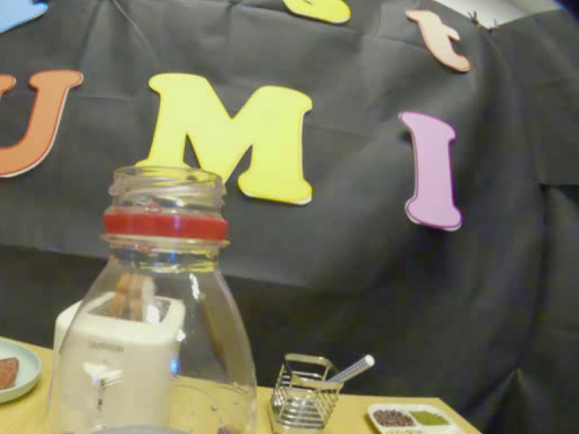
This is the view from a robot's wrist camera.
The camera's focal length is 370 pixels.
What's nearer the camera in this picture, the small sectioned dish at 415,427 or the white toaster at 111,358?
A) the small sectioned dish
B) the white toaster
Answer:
B) the white toaster
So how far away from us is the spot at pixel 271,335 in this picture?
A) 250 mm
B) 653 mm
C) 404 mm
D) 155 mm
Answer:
B) 653 mm
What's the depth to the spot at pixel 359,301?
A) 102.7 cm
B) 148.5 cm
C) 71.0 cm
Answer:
C) 71.0 cm
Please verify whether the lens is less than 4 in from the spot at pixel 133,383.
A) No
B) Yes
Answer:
B) Yes
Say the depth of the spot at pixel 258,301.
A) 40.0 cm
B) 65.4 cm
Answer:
B) 65.4 cm
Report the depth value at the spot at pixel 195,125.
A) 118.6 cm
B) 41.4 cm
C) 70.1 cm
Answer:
C) 70.1 cm
